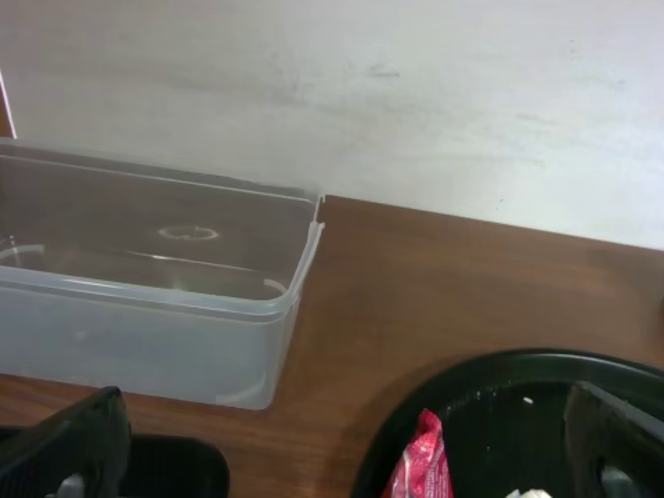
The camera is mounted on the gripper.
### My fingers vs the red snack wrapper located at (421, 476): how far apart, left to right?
Right by 3.7 centimetres

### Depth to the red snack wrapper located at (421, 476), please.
23.2 centimetres

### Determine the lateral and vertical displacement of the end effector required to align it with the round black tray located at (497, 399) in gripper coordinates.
Right by 10.8 centimetres / down by 17.1 centimetres

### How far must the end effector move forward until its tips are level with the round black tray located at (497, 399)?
17.7 centimetres

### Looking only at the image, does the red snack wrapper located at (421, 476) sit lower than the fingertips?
Yes

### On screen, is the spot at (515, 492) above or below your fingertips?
Below

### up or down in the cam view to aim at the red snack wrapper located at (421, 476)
Down

